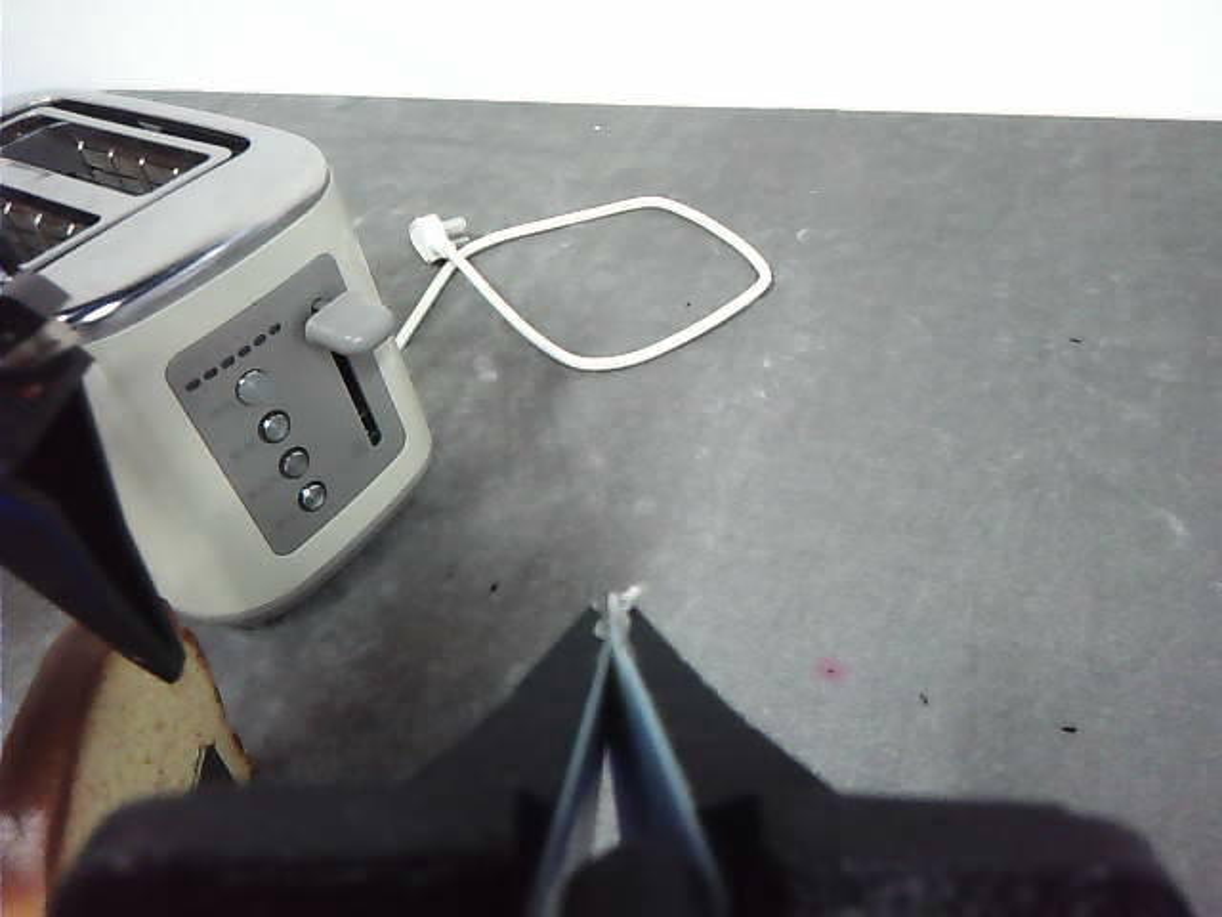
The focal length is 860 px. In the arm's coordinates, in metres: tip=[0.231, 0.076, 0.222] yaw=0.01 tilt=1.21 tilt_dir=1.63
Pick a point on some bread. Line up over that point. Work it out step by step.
Bread: pixel (104, 736)
Spot straight below the gripper: below the image
Offset right in the image ≈ -0.145 m
Offset up in the image ≈ 0.035 m
Image right, in the arm's axes = (cos(yaw), sin(yaw)) = (cos(0.01), sin(0.01)) = (1.000, 0.010)
Image up, in the arm's axes = (-sin(yaw), cos(yaw)) = (-0.010, 1.000)
Move = offset right × image right + offset up × image up = -0.145 × (1.000, 0.010) + 0.035 × (-0.010, 1.000) = (-0.145, 0.034) m
New position = tip + move = (0.231, 0.076) + (-0.145, 0.034) = (0.086, 0.110) m
Distance to move = √((-0.145)² + 0.034²) = 0.149 m
Lined up to begin with (within 0.02 m)? 0.149 ≥ 0.02, so no
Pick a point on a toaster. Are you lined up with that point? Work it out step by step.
Toaster: pixel (252, 400)
Spot straight below the gripper: below the image
Offset right in the image ≈ -0.152 m
Offset up in the image ≈ 0.178 m
Image right, in the arm's axes = (cos(yaw), sin(yaw)) = (cos(0.01), sin(0.01)) = (1.000, 0.010)
Image up, in the arm's axes = (-sin(yaw), cos(yaw)) = (-0.010, 1.000)
Move = offset right × image right + offset up × image up = -0.152 × (1.000, 0.010) + 0.178 × (-0.010, 1.000) = (-0.154, 0.176) m
New position = tip + move = (0.231, 0.076) + (-0.154, 0.176) = (0.077, 0.252) m
Distance to move = √((-0.154)² + 0.176²) = 0.234 m
Lined up (within 0.02 m)? 0.234 ≥ 0.02, so no
